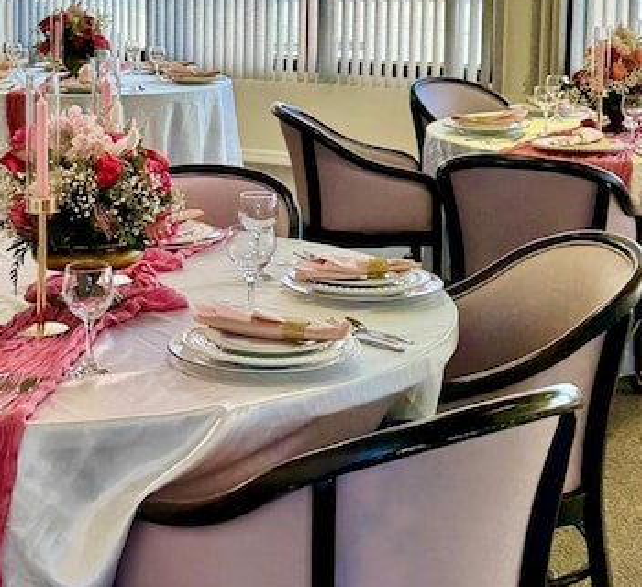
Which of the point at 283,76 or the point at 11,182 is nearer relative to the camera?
the point at 11,182

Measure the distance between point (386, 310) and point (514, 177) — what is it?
1627 millimetres

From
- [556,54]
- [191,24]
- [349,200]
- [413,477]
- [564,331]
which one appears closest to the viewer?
[413,477]

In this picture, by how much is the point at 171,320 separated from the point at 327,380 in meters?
0.45

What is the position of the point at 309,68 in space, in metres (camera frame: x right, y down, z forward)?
(-0.08, -1.47, 8.92)

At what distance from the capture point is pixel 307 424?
210 centimetres

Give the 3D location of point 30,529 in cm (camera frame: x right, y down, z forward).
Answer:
(-43, 35, 198)

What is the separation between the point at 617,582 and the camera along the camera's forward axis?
129 inches

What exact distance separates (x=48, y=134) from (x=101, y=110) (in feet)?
1.13

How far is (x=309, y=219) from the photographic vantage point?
5138 millimetres

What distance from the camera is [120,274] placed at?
2687mm

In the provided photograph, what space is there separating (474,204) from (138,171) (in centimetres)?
187

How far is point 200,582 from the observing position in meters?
1.88

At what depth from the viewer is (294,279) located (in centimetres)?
267

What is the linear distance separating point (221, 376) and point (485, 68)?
6.34m

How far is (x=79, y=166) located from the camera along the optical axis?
2355 mm

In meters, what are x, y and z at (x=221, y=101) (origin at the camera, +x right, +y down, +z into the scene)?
(-0.48, -0.93, 6.58)

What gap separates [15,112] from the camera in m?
2.87

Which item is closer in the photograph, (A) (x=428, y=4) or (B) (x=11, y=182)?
(B) (x=11, y=182)

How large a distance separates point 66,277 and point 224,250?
100 cm

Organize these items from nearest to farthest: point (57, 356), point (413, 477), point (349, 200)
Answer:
point (413, 477) → point (57, 356) → point (349, 200)

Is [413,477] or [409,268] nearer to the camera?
[413,477]

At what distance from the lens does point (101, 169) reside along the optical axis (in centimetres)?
235
